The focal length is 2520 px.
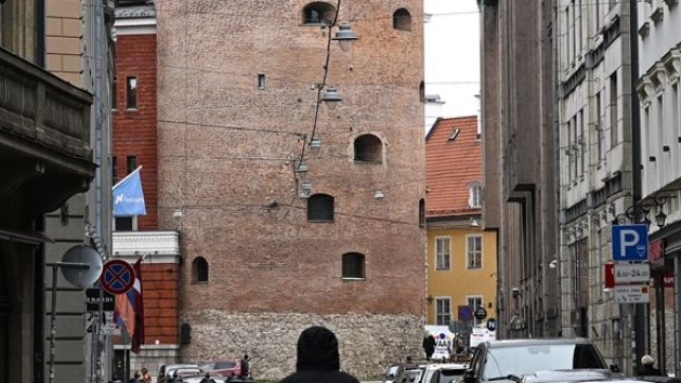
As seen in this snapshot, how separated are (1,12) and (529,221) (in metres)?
48.5

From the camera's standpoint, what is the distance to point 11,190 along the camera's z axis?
30.3m

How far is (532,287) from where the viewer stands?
78.6m

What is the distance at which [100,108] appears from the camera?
171ft

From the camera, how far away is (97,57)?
51003 mm

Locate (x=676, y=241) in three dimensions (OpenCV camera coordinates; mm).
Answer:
(5811, 870, 43788)

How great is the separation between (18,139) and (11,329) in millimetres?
5182

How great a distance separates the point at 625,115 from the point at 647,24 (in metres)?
3.91

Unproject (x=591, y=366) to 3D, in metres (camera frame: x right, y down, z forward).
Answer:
(2.91, 2.03, 29.36)

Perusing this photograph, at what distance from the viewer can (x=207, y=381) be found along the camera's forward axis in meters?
55.2

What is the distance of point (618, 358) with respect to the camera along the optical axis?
51380 mm

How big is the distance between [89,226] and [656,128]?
1115 centimetres

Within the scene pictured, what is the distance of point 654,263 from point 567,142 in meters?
20.6

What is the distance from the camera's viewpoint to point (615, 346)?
52.2 m

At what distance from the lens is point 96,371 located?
45.3 metres

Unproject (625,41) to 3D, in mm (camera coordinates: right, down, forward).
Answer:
(5898, -3107, 52262)

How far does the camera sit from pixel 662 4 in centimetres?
4672

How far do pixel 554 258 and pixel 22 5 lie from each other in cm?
3750
